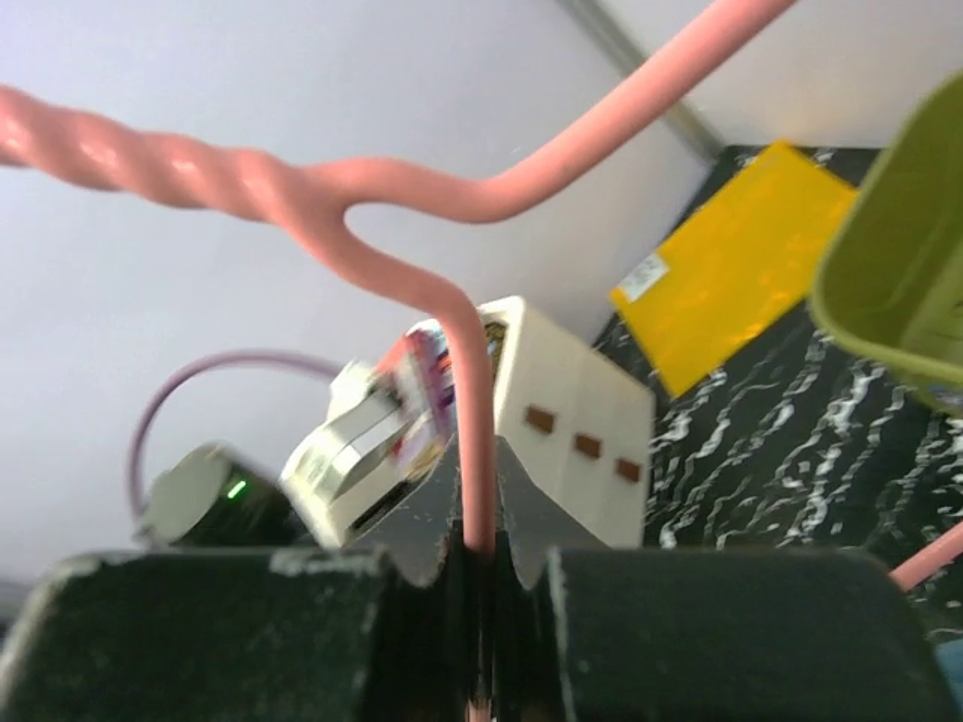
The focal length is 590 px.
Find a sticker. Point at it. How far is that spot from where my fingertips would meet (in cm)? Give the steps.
Where the fingertips would meet: at (480, 444), depth: about 14.9 cm
Sticker: at (647, 274), depth: about 88.2 cm
Ahead = object depth - fingertip depth = 88.2 - 14.9 = 73.3 cm
Right of the fingertips: about 24.2 cm
Down from the fingertips: about -15.9 cm
Straight-line distance = sqrt(ahead^2 + right^2 + down^2) = sqrt(73.3^2 + 24.2^2 + (-15.9)^2) = 78.8 cm
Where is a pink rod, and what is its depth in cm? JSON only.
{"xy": [85, 149], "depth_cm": 8.1}
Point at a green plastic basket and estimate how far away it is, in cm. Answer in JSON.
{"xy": [888, 286], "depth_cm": 52.9}
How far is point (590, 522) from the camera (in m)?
0.650
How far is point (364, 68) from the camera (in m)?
0.694
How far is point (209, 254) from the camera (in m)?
0.696
